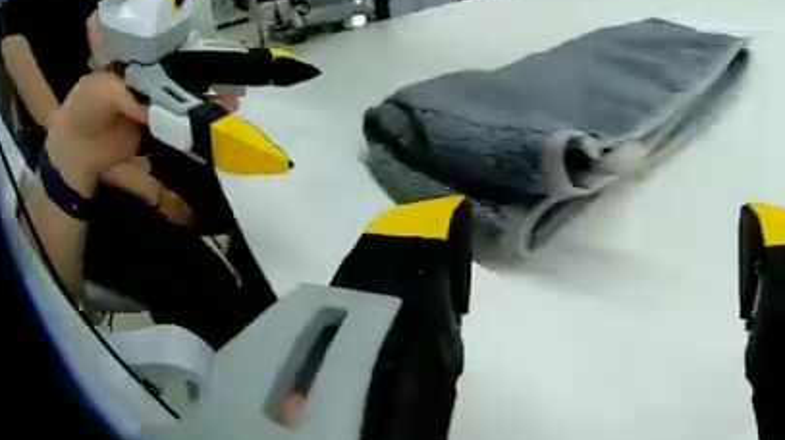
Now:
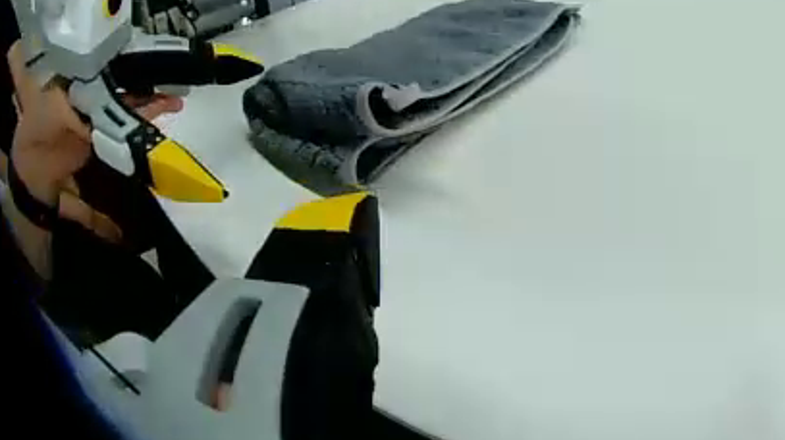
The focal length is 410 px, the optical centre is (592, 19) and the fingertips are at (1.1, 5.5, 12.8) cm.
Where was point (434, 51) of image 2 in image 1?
[616, 85]
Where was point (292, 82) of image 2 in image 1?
[435, 110]
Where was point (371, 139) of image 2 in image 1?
[551, 200]
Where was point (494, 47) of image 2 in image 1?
[676, 84]
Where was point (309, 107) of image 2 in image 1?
[465, 148]
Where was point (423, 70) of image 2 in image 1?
[607, 109]
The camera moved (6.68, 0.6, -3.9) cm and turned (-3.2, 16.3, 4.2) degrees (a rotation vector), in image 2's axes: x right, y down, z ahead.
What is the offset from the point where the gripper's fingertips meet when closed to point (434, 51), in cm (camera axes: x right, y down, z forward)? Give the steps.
Same point in image 1: (616, 85)
Lens distortion: too large to triangulate
Depth by eye ≈ 34.5 cm
Right of the camera ≈ -14.1 cm
Down from the camera ≈ 2.8 cm
From the fingertips = (right, down, depth) - fingertips = (-14.1, 2.8, 34.5) - (1.1, 5.5, 12.8) = (-15.2, -2.7, 21.7) cm
Would closing now pinch that exact spot? no
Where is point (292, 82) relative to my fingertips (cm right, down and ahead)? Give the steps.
Same point in image 1: (435, 110)
Lens distortion: too large to triangulate
Depth by eye ≈ 22.5 cm
Right of the camera ≈ -20.8 cm
Down from the camera ≈ 4.3 cm
From the fingertips = (right, down, depth) - fingertips = (-20.8, 4.3, 22.5) - (1.1, 5.5, 12.8) = (-21.9, -1.2, 9.7) cm
Would closing now pinch that exact spot? no
